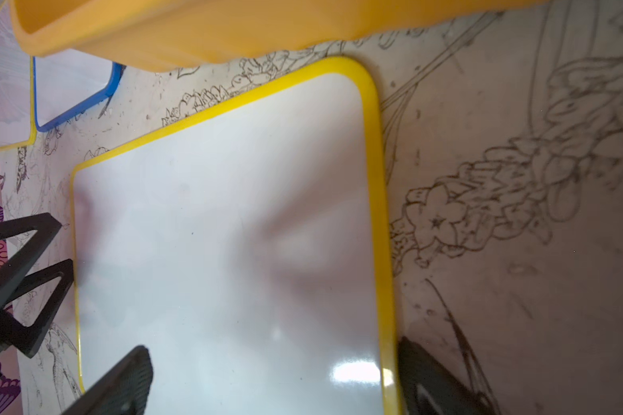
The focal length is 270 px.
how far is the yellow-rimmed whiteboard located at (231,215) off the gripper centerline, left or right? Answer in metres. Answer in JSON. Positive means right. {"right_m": -0.025}
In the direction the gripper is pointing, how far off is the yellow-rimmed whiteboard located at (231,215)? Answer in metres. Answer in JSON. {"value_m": 0.068}
